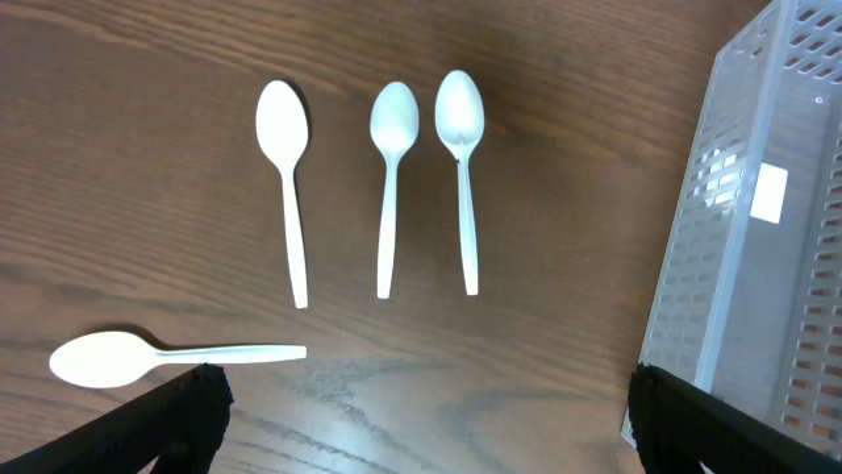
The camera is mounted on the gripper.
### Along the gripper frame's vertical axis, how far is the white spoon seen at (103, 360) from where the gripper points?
down by 13.7 cm

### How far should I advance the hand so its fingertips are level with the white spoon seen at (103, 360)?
15.9 cm

